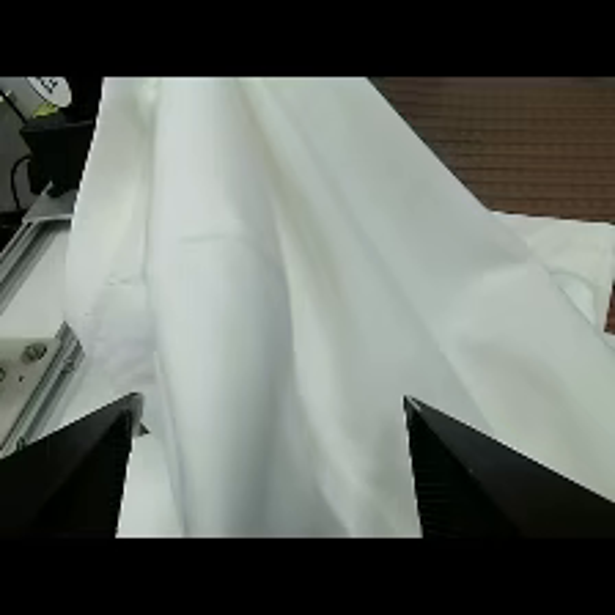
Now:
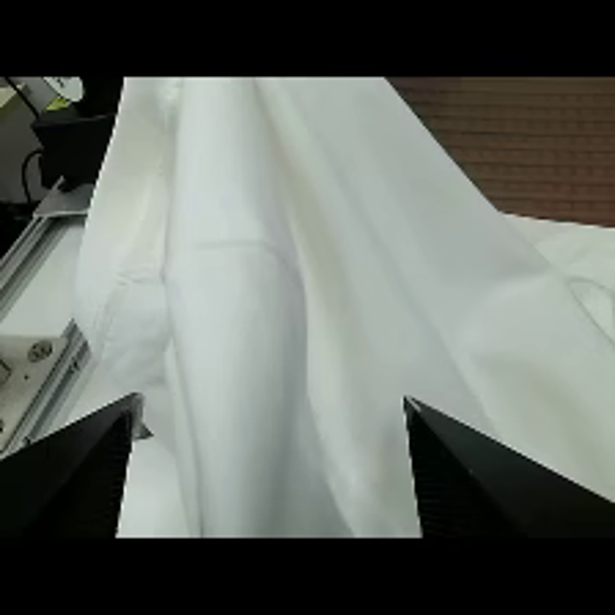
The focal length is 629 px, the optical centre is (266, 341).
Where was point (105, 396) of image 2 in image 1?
[102, 396]
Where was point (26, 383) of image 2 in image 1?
[20, 384]
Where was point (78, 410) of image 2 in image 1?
[73, 410]
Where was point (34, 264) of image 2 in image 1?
[25, 269]
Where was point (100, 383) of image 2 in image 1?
[94, 383]
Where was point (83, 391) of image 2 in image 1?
[78, 391]
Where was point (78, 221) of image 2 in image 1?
[65, 225]
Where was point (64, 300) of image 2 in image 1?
[56, 303]
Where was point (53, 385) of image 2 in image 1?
[48, 386]
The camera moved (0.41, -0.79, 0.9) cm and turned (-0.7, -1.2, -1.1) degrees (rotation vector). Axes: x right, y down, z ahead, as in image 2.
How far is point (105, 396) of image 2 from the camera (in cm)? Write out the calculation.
Same point in image 1: (102, 396)
Lens distortion: small
Without the rotation = (102, 396) rotated by (0.7, 1.2, 1.1) degrees = (115, 385)
Parallax in y = 385 - 396 = -11 px
Pixels from centre = 385 - 341 = 44 px
Depth = (focal length * move down - pixels from centre * move ahead) / parallax = (629 * (-0.79) - 44 * 0.9) / (-11) = (-496.91 - 39.6) / (-11) = -536.51 / (-11) = 48.8 cm
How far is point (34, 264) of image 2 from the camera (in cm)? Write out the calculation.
Same point in image 1: (25, 269)
Lens distortion: small
Without the rotation = (25, 269) rotated by (0.7, 1.2, 1.1) degrees = (41, 257)
Parallax in x = 41 - 34 = 7 px, too small to triangulate
Depth by eye ≈ 61.7 cm
